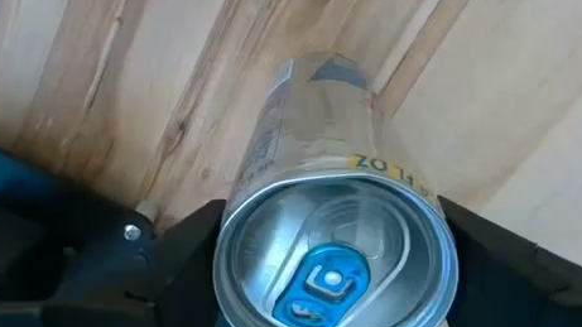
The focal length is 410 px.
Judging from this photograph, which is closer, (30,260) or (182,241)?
(182,241)

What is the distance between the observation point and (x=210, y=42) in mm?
200

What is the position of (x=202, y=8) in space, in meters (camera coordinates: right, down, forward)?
(-0.042, -0.074, 0.192)

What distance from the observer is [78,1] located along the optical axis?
19.3 cm

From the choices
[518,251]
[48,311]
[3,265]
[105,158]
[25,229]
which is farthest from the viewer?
[105,158]

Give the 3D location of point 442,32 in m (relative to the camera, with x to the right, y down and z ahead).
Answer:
(0.072, -0.063, 0.193)

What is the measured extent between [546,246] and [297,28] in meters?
0.193

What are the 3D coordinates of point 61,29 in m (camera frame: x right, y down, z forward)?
(-0.115, -0.067, 0.200)

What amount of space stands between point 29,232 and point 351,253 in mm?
186

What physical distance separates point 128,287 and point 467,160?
0.658 feet

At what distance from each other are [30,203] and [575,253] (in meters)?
0.310

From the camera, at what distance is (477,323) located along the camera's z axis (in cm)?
7.7

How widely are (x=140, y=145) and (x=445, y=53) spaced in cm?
16.6

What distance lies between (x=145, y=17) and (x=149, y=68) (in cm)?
2.6

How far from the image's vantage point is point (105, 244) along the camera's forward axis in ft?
0.731

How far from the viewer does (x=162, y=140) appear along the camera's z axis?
0.734ft

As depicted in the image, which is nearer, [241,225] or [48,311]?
[48,311]

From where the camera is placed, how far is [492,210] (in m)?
0.234

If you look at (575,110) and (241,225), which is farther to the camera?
(575,110)

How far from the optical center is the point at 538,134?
0.213 metres

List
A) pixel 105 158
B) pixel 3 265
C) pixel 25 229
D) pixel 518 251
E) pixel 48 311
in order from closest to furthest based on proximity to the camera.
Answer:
1. pixel 48 311
2. pixel 518 251
3. pixel 3 265
4. pixel 25 229
5. pixel 105 158

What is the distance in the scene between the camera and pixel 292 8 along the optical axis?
191mm

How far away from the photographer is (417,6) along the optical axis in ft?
0.618
